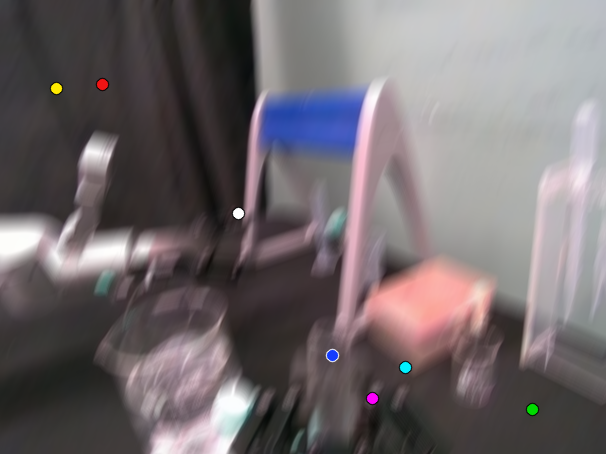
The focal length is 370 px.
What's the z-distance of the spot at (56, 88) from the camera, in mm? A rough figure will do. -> Approximately 1069 mm
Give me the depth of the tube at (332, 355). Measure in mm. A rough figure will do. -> Approximately 144 mm
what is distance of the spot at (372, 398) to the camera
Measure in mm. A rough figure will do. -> Approximately 148 mm
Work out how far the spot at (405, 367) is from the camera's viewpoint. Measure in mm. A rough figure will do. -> Approximately 388 mm
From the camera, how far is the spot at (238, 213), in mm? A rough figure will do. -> Approximately 1017 mm
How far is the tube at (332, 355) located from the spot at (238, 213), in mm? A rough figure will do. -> Approximately 901 mm
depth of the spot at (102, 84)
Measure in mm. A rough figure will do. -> Approximately 1099 mm
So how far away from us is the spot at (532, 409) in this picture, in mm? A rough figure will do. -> Approximately 319 mm
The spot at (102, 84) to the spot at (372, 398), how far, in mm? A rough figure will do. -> Approximately 1252 mm
